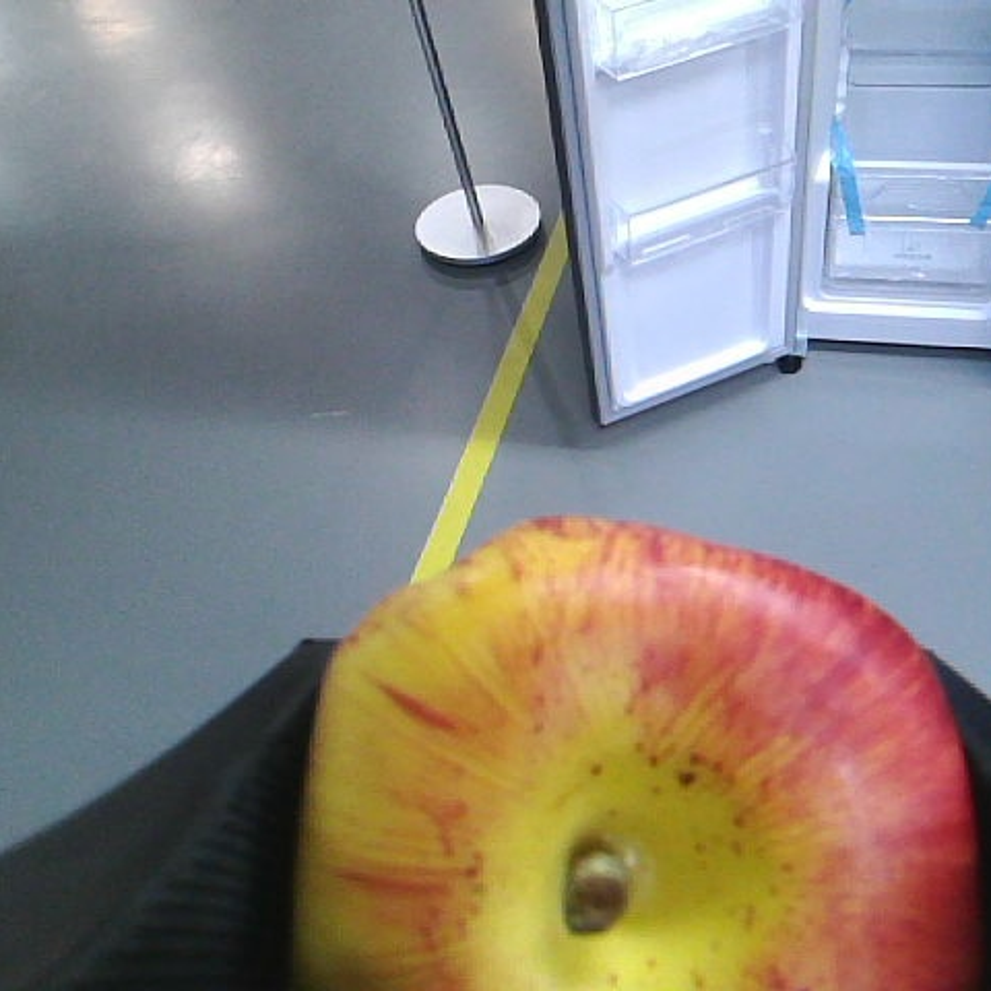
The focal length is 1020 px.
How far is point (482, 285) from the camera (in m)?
2.095
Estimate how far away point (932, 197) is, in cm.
164.5
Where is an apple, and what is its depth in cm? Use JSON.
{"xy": [626, 754], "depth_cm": 9.1}
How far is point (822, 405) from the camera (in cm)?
175.6
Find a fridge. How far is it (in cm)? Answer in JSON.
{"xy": [795, 174], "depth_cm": 150.2}
